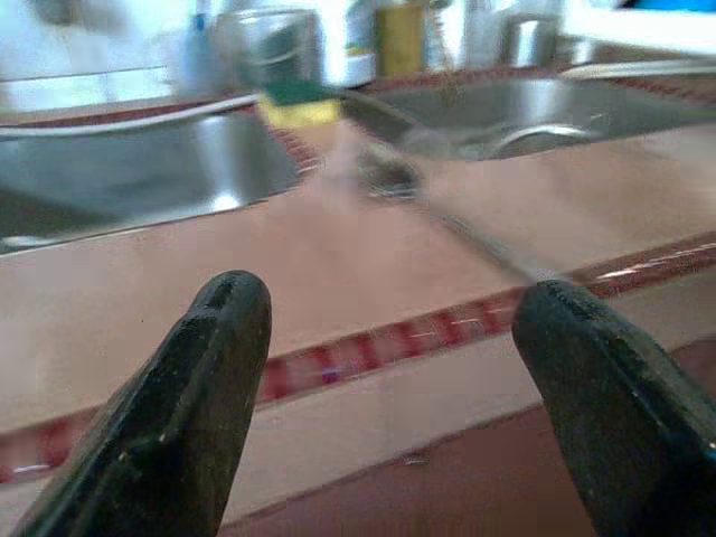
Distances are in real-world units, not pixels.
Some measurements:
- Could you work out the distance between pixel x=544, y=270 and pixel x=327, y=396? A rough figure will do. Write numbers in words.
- twelve centimetres
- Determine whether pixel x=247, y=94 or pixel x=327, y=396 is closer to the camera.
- pixel x=327, y=396
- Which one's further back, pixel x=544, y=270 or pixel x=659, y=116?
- pixel x=659, y=116
